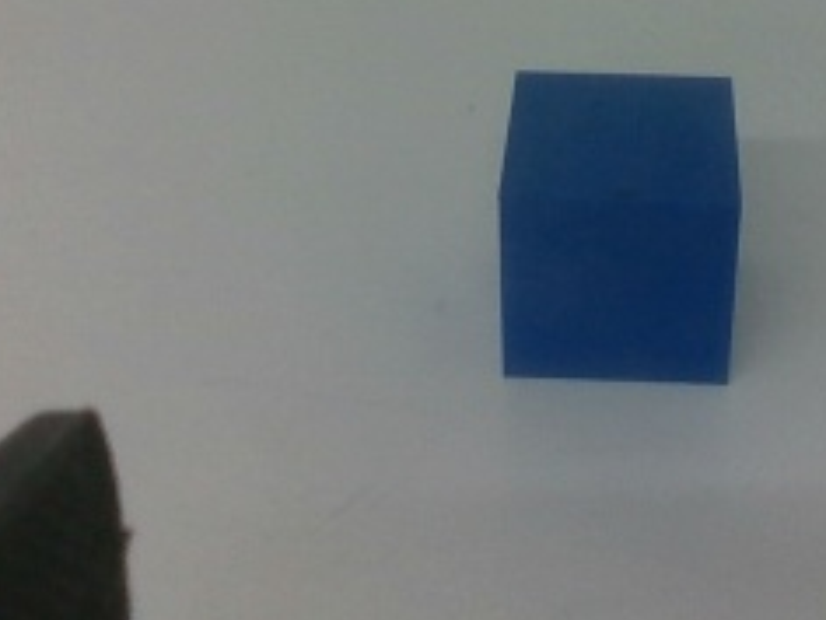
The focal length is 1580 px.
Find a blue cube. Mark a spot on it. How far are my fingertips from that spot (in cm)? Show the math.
Where the fingertips would meet: pixel (634, 490), depth ≈ 11.9 cm
Blue cube: pixel (617, 194), depth ≈ 32.4 cm
Forward = object depth - fingertip depth = 32.4 - 11.9 = 20.5 cm
Right of the fingertips ≈ 0.3 cm
Down from the fingertips ≈ -1.1 cm
Total distance = √(forward² + right² + down²) = √(20.5² + 0.3² + (-1.1)²) = 20.5 cm
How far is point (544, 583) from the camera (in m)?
0.307
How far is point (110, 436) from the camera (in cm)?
34.1
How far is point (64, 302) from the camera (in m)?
0.379
